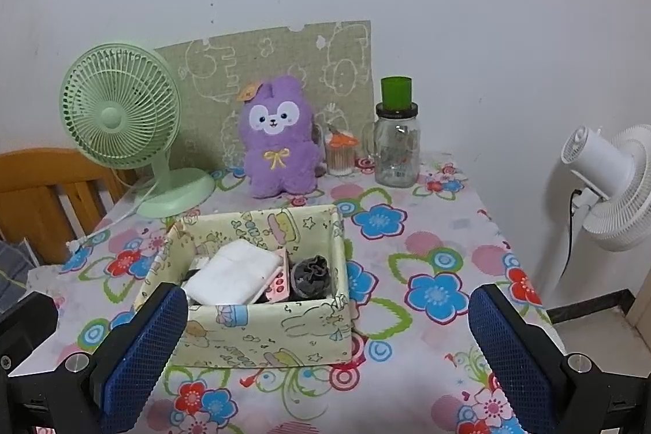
**Can you tell whether the purple plush toy is broader than 30 cm?**
No

**In this picture, how far from the camera is the purple plush toy? Measure in cm.**
Around 61.3 cm

**Report the depth value at the yellow cartoon-print fabric box. Measure in cm.**
Around 28.7 cm

**So how far is the purple plush toy at (276,121) from the yellow cartoon-print fabric box at (267,335)? Measure in cm.**
Around 40.9 cm

